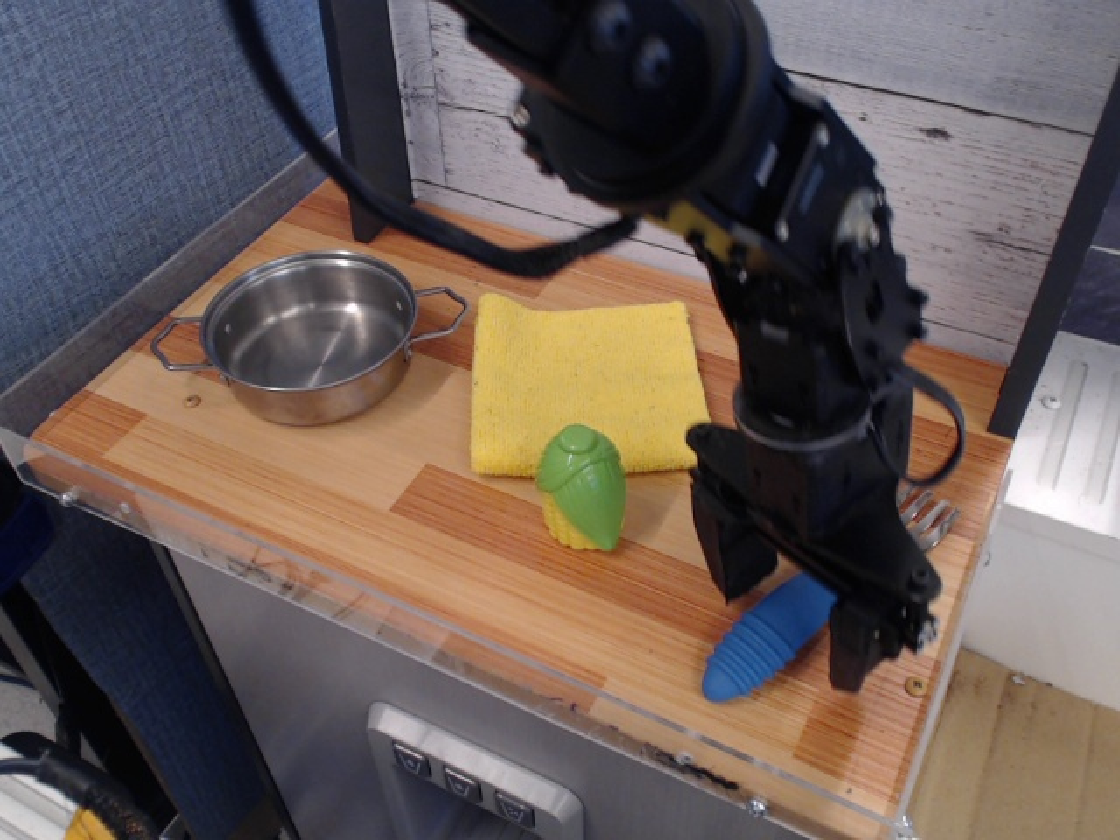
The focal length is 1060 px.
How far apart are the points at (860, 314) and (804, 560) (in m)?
0.111
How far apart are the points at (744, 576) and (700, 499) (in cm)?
4.4
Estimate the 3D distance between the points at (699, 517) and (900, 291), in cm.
12.4
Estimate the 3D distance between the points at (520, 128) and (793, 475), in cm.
14.0
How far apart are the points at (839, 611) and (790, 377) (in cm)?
8.4
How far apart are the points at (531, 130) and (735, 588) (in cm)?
22.1
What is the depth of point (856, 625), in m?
0.326
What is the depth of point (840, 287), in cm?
26.0
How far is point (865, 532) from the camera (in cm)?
32.9
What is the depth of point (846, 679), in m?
0.354
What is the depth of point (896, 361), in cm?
30.0
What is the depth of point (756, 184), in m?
0.230
